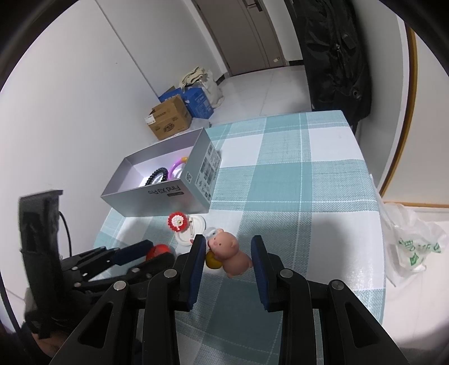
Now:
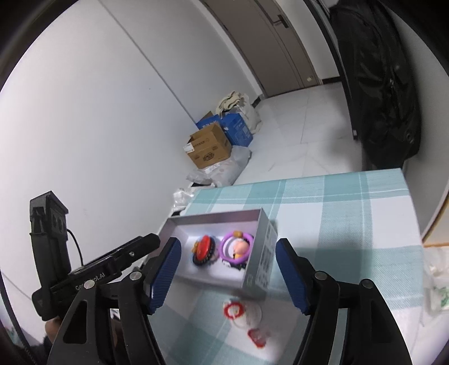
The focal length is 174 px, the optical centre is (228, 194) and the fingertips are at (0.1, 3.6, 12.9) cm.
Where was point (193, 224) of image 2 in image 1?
[145, 160]
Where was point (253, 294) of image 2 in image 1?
[195, 203]
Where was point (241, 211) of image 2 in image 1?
[185, 135]
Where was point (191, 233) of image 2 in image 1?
[144, 171]
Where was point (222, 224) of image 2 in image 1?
[170, 154]
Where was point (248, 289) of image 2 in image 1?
[189, 195]
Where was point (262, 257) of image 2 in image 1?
[202, 166]
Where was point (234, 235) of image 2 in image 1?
[180, 161]
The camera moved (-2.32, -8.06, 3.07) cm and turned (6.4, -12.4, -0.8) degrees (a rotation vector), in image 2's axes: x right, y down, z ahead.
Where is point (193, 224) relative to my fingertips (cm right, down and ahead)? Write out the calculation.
Match in image 1: (145, 160)
Lens distortion: too large to triangulate
Estimated depth ~ 28.3 cm
Right of the camera = (x - centre x) * depth / focal length = (193 - 228) * 28.3 / 174 = -5.7 cm
Down from the camera = (y - centre y) * depth / focal length = (224 - 194) * 28.3 / 174 = 4.9 cm
From the fingertips = (right, down, depth) - fingertips = (-5.7, 4.9, 28.3) - (0.1, 3.6, 12.9) = (-5.8, 1.3, 15.4) cm
If I closed now, would that point be between the fingertips? no
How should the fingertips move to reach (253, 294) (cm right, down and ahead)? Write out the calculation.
Match in image 1: (195, 203)
Lens distortion: too large to triangulate
Estimated depth ~ 15.7 cm
Right of the camera ~ 2.6 cm
Down from the camera ~ 10.4 cm
From the fingertips = (right, down, depth) - fingertips = (2.6, 10.4, 15.7) - (0.1, 3.6, 12.9) = (2.5, 6.8, 2.8) cm
If I closed now, would that point be between the fingertips? no
